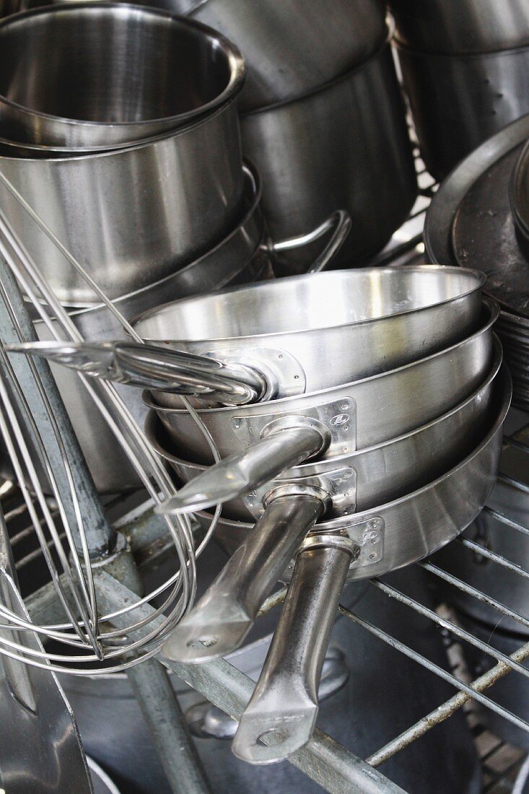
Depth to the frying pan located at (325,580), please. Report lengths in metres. ~0.747 m.
